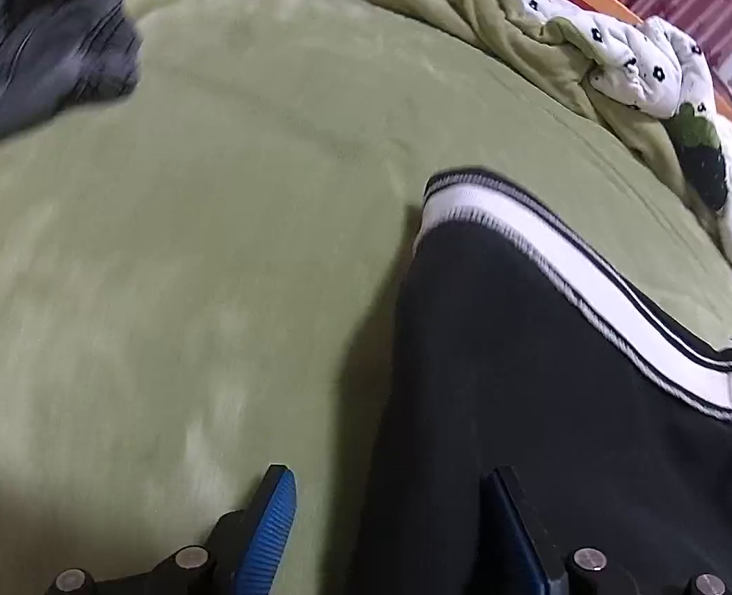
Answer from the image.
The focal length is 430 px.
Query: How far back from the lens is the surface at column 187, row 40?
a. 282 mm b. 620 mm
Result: a
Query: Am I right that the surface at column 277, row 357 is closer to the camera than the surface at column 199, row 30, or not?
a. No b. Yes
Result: b
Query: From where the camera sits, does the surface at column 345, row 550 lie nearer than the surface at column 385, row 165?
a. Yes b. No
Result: a
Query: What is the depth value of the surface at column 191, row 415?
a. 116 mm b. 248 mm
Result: a
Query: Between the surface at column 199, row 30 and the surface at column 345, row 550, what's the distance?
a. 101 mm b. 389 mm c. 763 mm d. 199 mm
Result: b
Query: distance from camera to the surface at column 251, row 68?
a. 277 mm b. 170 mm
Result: a
